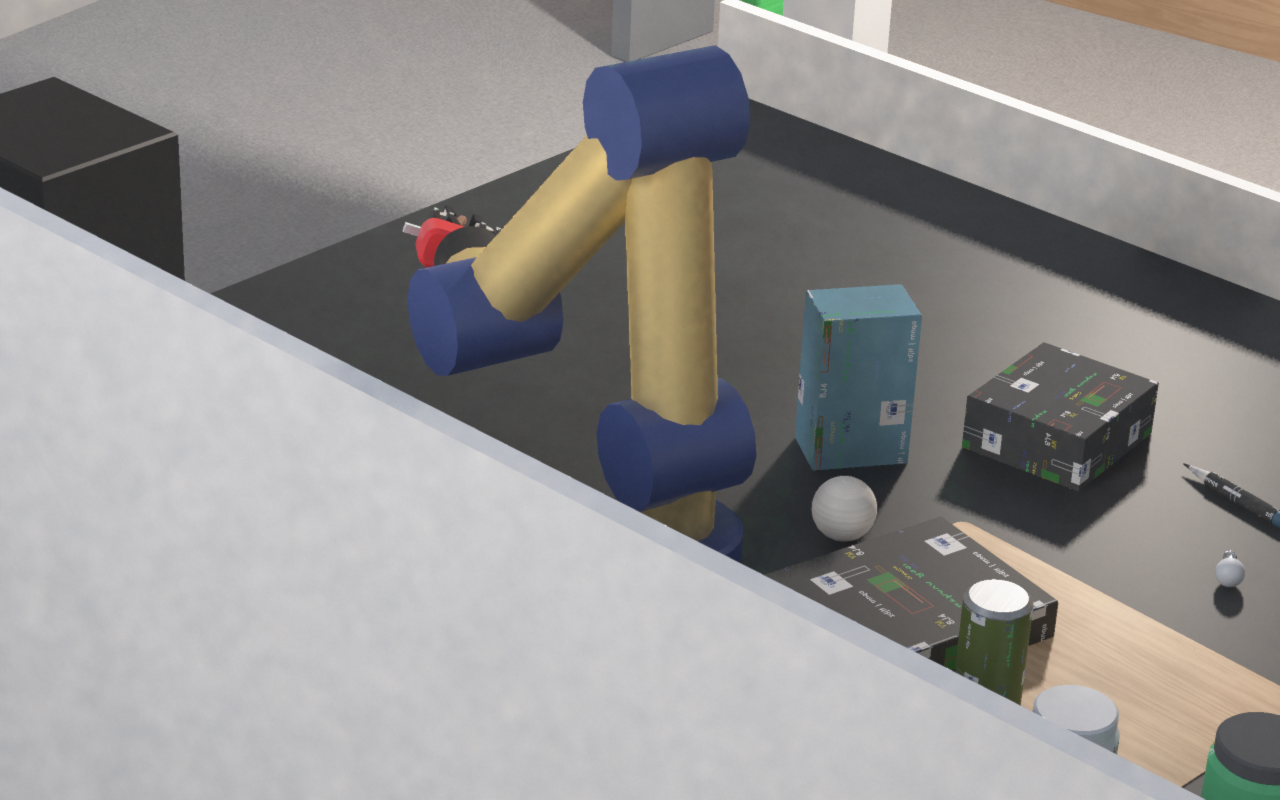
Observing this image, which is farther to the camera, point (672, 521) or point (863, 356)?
point (863, 356)

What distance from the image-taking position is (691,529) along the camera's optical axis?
2355 millimetres

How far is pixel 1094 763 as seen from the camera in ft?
5.228

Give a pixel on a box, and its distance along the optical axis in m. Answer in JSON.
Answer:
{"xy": [857, 376], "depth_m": 2.506}

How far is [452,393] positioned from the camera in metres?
2.647

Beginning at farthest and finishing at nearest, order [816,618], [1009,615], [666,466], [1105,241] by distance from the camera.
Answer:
[1105,241] > [666,466] > [1009,615] > [816,618]

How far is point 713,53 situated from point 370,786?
63.8cm

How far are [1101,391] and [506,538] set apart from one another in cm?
87.2

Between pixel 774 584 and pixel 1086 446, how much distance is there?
83.2 cm

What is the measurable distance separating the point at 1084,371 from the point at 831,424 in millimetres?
263

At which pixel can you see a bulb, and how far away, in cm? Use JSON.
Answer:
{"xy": [1230, 570], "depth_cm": 238.5}

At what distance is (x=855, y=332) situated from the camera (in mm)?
2483

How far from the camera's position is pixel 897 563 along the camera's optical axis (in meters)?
2.345

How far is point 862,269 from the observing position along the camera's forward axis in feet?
9.557

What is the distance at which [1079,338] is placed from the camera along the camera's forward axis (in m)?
2.795

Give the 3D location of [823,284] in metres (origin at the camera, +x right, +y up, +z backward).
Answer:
(0.188, 0.119, -2.879)

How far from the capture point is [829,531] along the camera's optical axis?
2.419 meters

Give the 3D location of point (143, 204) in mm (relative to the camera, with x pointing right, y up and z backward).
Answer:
(-672, 265, -3796)

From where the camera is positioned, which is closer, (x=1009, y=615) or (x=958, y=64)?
(x=1009, y=615)
